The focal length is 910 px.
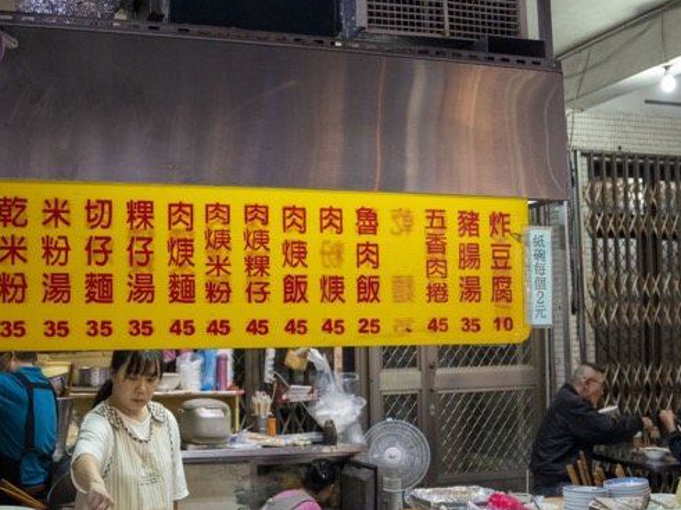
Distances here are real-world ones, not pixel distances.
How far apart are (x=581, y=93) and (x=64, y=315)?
5.94 metres

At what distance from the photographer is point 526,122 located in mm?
3356

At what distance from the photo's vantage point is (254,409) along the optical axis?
7006 mm

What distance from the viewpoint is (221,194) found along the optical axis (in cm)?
300

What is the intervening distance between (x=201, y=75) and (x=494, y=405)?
577 centimetres

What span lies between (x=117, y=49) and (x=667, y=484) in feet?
21.0

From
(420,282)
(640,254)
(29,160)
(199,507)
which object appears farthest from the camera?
(640,254)

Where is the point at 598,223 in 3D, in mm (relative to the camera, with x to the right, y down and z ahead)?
(2112, -250, 7931)

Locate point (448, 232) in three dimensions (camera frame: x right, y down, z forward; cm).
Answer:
(38, -8, 334)

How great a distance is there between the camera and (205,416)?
632 cm

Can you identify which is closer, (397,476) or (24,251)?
(24,251)

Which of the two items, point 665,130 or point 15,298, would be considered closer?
point 15,298

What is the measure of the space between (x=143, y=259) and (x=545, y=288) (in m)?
1.49

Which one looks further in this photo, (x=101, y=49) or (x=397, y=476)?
(x=397, y=476)

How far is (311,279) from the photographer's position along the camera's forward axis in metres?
3.12

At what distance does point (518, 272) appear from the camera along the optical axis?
3474 mm

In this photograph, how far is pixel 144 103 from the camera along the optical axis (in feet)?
9.35

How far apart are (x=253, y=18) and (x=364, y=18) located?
38 cm

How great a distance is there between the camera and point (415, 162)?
3.20 metres

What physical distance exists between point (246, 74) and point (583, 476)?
4206 millimetres

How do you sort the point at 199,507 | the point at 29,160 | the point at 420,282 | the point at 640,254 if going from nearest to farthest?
the point at 29,160, the point at 420,282, the point at 199,507, the point at 640,254

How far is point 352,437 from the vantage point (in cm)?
695

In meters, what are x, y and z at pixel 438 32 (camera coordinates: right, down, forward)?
(0.33, -0.77, 3.27)
